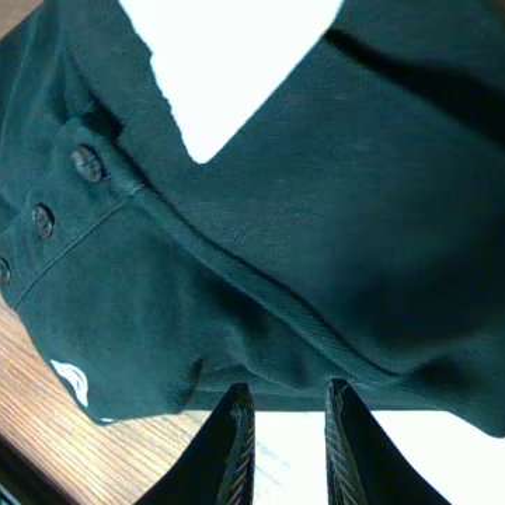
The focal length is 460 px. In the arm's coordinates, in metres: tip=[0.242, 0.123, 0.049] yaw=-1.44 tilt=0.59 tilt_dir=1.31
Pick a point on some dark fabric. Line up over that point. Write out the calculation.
Dark fabric: at (348, 254)
Spot straight below the gripper: (360, 349)
Gap right in the image ≈ -0.005 m
Gap up in the image ≈ 0.027 m
Image right, in the arm's axes = (cos(yaw), sin(yaw)) = (cos(-1.44), sin(-1.44)) = (0.130, -0.991)
Image up, in the arm's axes = (-sin(yaw), cos(yaw)) = (0.991, 0.130)
Move = gap right · image right + gap up · image up = -0.005 · (0.130, -0.991) + 0.027 · (0.991, 0.130) = (0.026, 0.008) m
New position = tip + move = (0.242, 0.123) + (0.026, 0.008) = (0.268, 0.131) m
Distance to move = √(0.026² + 0.008²) = 0.027 m
Lined up to begin with (within 0.02 m)? 0.027 ≥ 0.02, so no
